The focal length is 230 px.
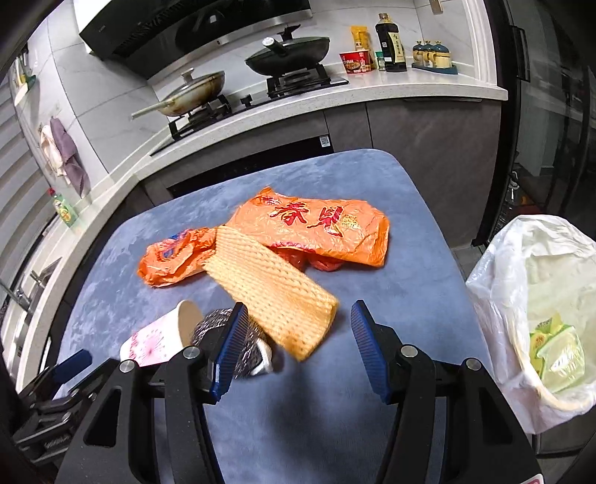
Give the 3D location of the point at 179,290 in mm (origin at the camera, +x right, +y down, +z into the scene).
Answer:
(-150, 50, 258)

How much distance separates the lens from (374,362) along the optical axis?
77 mm

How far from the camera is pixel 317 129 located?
0.58m

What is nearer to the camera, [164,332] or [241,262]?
[164,332]

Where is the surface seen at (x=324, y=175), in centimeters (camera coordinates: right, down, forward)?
(3.8, -11.4, 33.7)

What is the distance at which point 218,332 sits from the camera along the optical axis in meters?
0.09

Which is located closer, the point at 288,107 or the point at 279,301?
the point at 279,301

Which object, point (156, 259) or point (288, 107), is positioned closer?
point (156, 259)

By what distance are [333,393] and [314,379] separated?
18 mm

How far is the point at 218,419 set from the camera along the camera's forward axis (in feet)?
0.48

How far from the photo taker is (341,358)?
6.38 inches

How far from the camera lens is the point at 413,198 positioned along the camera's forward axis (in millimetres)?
256

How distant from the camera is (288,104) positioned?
521mm

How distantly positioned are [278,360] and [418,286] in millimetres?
135

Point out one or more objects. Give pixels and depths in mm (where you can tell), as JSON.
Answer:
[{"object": "white bag", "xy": [536, 298]}, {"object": "tan foam net", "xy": [271, 287]}, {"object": "cup", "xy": [159, 341], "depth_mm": 153}, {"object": "orange plastic bag", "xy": [327, 227], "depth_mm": 198}]

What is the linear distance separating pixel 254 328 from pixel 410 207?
0.21 meters

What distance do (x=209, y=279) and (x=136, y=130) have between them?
102.8 cm

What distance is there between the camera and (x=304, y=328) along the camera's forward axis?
167 millimetres
